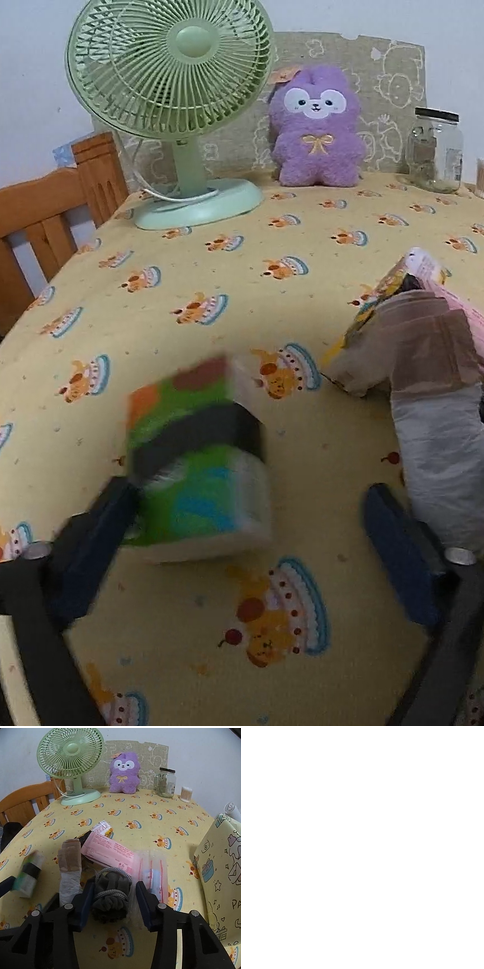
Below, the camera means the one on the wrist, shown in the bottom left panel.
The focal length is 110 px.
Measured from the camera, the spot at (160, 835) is 23 cm away.
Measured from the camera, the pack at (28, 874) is 11 cm away.
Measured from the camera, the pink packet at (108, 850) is 14 cm away.
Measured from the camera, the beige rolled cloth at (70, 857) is 11 cm away.
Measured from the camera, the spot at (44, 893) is 13 cm away.
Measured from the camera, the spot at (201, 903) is 12 cm away.
